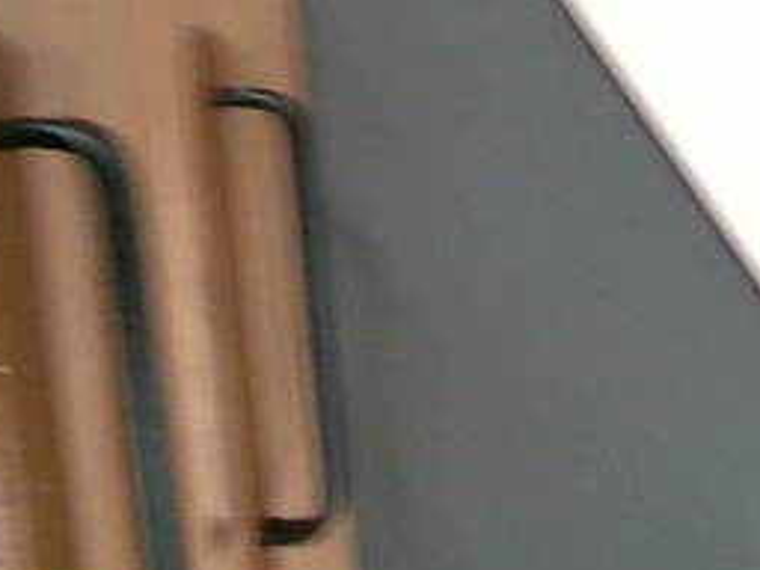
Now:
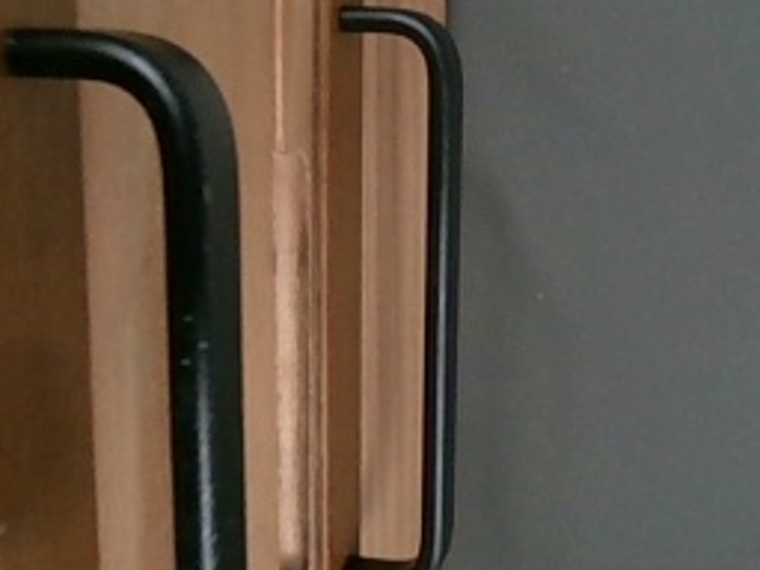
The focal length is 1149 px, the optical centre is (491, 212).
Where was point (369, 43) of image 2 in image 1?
[240, 118]
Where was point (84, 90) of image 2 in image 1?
[41, 158]
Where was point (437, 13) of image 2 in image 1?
[290, 87]
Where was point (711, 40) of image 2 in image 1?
[513, 89]
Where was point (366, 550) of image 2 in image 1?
[279, 513]
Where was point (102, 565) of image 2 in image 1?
[80, 488]
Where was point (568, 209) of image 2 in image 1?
[419, 238]
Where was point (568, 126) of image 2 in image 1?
[410, 171]
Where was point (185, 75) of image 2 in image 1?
[106, 140]
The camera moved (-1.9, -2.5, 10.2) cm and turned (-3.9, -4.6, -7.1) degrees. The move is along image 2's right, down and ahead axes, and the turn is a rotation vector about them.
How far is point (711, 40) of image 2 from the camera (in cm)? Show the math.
Same point in image 1: (513, 89)
Lens distortion: small
Without the rotation = (513, 89) rotated by (3.9, 4.6, 7.1) degrees = (626, 18)
Parallax in x = 626 - 711 = -85 px
Pixels from centre = 626 - 491 = 135 px
Depth = (focal length × move right - pixels from centre × move ahead) / parallax = (1149 × (-1.9) - 135 × 10.2) / (-85) = (-2183.1 - 1377) / (-85) = -3560.1 / (-85) = 41.9 cm
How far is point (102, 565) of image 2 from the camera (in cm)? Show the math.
Same point in image 1: (80, 488)
Lens distortion: small
Without the rotation = (80, 488) rotated by (3.9, 4.6, 7.1) degrees = (161, 356)
Parallax in y = 356 - 565 = -209 px
Pixels from centre = 356 - 212 = 144 px
Depth = (focal length × move down - pixels from centre × move ahead) / parallax = (1149 × (-2.5) - 144 × 10.2) / (-209) = (-2872.5 - 1468.8) / (-209) = -4341.3 / (-209) = 20.8 cm
